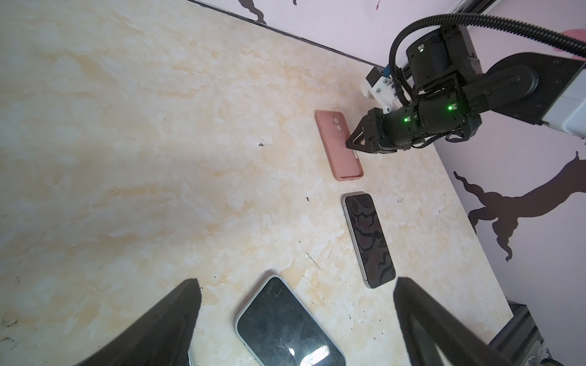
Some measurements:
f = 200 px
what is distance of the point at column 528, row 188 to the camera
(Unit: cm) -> ~52.7 cm
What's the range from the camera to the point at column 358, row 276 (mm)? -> ~336 mm
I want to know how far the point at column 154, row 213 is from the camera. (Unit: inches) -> ~9.4 in
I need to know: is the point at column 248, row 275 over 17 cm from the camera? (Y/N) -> Y
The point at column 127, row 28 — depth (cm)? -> ~31.1 cm
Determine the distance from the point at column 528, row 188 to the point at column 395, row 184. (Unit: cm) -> ~37.4 cm
